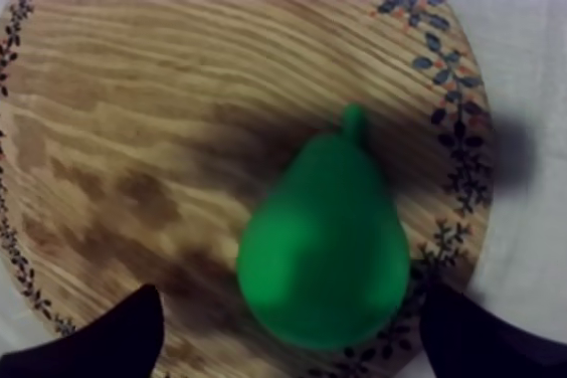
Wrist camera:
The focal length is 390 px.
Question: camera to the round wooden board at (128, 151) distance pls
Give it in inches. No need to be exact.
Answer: 8 in

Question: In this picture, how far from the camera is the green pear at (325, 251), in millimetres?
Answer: 130 mm

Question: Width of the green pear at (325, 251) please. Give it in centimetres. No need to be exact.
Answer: 6 cm

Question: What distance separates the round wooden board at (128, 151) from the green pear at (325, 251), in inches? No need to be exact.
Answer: 5 in

